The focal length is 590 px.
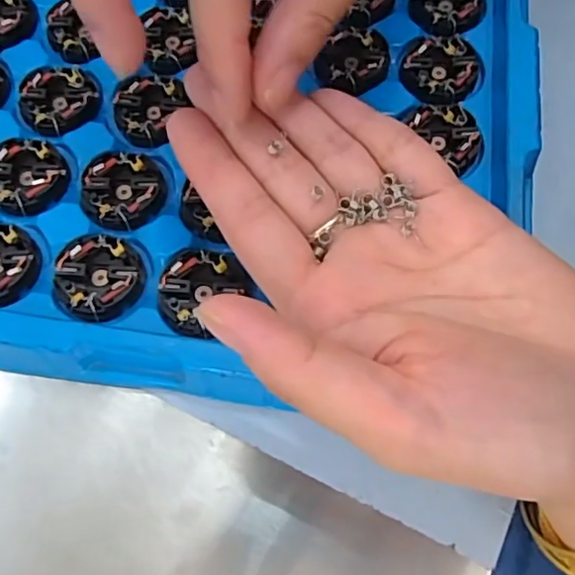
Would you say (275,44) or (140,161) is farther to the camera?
(140,161)

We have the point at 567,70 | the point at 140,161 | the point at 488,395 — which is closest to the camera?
the point at 488,395

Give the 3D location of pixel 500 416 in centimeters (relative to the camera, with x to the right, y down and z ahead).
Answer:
(5.0, 3.0, 14.0)

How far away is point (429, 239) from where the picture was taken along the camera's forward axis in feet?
0.591

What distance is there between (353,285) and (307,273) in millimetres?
14

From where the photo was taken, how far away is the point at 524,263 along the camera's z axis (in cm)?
17.5

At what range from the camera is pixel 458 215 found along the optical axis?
181mm

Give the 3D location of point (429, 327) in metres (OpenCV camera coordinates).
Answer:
(0.038, 0.011, 0.161)

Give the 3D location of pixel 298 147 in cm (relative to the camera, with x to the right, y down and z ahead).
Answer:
(0.3, -4.4, 18.8)

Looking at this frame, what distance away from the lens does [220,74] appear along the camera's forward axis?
0.162 metres

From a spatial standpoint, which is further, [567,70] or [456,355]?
[567,70]

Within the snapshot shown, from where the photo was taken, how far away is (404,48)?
0.259 metres

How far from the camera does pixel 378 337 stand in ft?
0.526

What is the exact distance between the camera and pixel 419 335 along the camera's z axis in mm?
157

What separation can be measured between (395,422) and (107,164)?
0.155 meters

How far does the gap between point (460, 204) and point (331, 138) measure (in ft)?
0.147

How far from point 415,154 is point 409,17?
11.6 cm

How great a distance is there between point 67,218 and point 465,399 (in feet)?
0.533

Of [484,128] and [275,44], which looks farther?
[484,128]

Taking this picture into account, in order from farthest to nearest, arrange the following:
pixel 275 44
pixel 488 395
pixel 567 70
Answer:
pixel 567 70 → pixel 275 44 → pixel 488 395

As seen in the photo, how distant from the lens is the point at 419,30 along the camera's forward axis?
0.864 ft

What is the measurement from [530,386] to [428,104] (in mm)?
144

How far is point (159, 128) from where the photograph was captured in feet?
0.784
